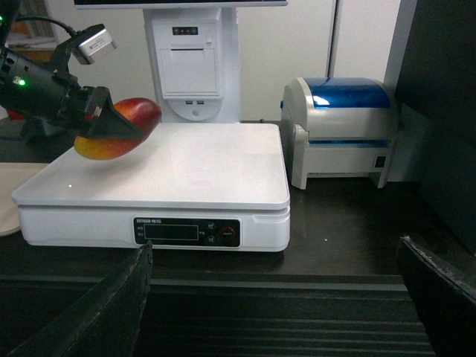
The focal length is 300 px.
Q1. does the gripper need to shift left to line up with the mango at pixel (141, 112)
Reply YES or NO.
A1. YES

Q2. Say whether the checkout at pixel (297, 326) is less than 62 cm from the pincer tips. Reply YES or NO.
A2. YES

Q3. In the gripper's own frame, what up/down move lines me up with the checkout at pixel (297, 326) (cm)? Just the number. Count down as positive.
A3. 30.9

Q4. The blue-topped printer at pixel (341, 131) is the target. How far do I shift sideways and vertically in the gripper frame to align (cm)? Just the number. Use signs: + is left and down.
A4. [-14.2, 9.7]

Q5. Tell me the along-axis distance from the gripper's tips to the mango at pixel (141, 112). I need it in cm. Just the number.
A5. 31.3

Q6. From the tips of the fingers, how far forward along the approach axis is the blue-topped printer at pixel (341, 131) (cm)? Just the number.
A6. 39.4

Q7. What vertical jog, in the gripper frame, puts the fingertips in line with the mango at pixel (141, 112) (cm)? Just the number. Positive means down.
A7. 4.4

